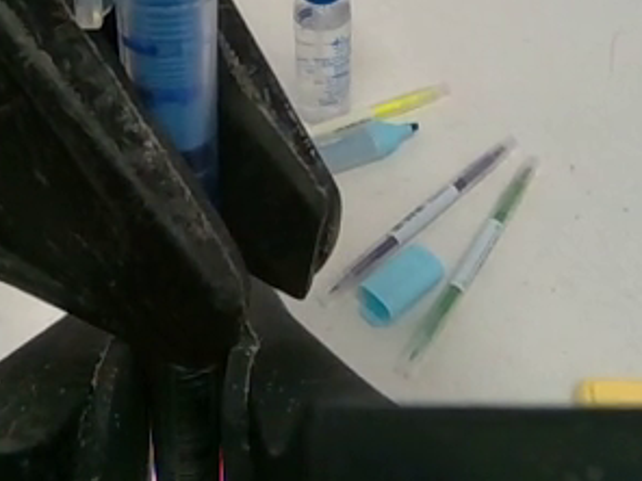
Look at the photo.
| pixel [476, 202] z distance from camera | 48.0 centimeters |
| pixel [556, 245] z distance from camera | 46.4 centimeters |
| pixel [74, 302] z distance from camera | 9.4 centimeters |
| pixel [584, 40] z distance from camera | 55.4 centimeters |
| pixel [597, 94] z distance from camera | 52.6 centimeters |
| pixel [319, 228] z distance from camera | 9.6 centimeters |
